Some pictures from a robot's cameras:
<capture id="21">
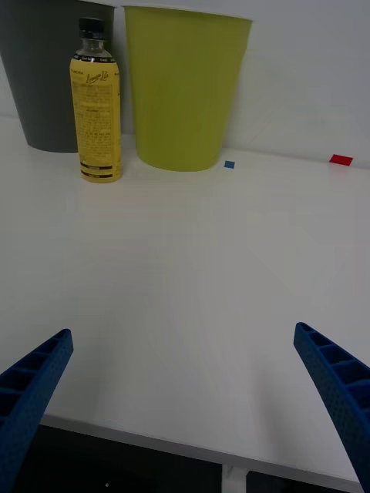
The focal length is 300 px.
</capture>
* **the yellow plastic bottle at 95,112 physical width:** 0.065 m
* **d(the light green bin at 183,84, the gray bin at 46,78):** 0.219 m
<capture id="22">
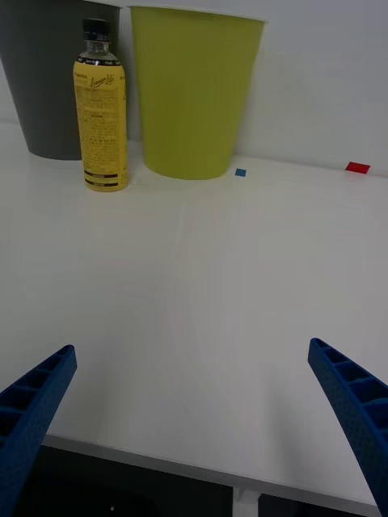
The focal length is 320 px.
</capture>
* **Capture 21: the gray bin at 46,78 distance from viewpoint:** 0.473 m
